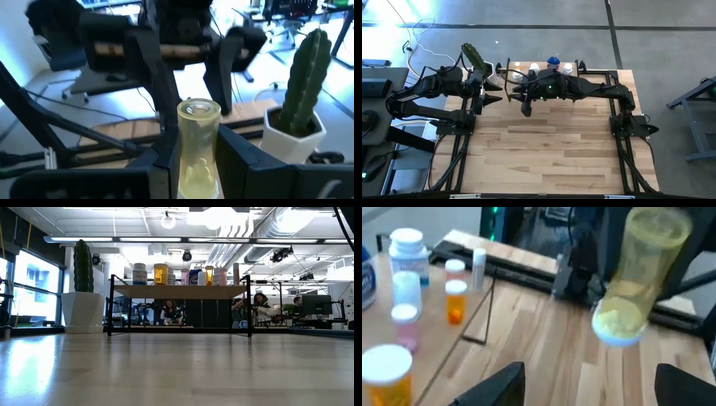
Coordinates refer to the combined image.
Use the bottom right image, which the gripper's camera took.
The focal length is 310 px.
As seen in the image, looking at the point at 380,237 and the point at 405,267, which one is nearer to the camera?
the point at 405,267

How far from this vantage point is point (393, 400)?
31.6cm

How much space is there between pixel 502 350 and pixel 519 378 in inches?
21.65

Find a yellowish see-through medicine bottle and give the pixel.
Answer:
(641, 264)

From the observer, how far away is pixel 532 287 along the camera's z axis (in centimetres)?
82.1

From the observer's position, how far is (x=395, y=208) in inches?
110.93

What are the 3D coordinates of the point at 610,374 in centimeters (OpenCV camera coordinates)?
(15.1, 14.3, 63.3)

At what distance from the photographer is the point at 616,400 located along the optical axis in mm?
581

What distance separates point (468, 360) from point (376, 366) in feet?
0.993

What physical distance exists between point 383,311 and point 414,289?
0.067m

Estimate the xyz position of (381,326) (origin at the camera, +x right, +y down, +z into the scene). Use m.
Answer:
(-0.207, 0.027, 0.427)

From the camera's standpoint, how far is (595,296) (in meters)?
0.797

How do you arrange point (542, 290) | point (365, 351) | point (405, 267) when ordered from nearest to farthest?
point (365, 351) < point (405, 267) < point (542, 290)

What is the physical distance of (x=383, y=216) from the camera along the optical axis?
2.660m

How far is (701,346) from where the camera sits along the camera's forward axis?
0.767 meters

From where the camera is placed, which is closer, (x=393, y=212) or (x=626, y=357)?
(x=626, y=357)

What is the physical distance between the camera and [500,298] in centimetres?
76.4

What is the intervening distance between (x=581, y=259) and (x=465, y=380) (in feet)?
1.287
